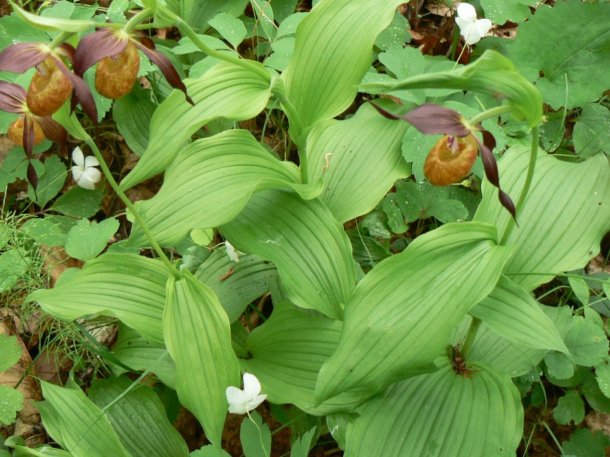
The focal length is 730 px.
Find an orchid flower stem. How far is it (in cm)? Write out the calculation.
Location: (130, 206)
Endpoints: (74, 118), (179, 278)
Span in pixels = sqrt((179 - 74)**2 + (278 - 118)**2) = 191 px
Real span ~ 9.9 cm
Distance from the camera = focal length * real span / span in pixels = 730 * 9.9 / 191 = 37.8 cm
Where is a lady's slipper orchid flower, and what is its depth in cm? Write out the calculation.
Location: (453, 146)
Endpoints: (372, 103), (515, 207)
Span in pixels = sqrt((515 - 372)**2 + (207 - 103)**2) = 177 px
Real span ~ 7.8 cm
Distance from the camera = focal length * real span / span in pixels = 730 * 7.8 / 177 = 32.2 cm
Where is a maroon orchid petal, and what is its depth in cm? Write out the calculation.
Location: (431, 120)
Endpoints: (372, 104), (469, 129)
Span in pixels = sqrt((469 - 372)**2 + (129 - 104)**2) = 100 px
Real span ~ 4.3 cm
Distance from the camera = focal length * real span / span in pixels = 730 * 4.3 / 100 = 31.4 cm
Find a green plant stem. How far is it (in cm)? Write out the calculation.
Location: (524, 185)
Endpoints: (505, 243), (537, 125)
Span in pixels = sqrt((537 - 505)**2 + (243 - 125)**2) = 122 px
Real span ~ 5.8 cm
Distance from the camera = focal length * real span / span in pixels = 730 * 5.8 / 122 = 34.7 cm
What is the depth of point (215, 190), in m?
0.409
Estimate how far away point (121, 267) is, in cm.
42.6
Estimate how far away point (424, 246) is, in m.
0.370
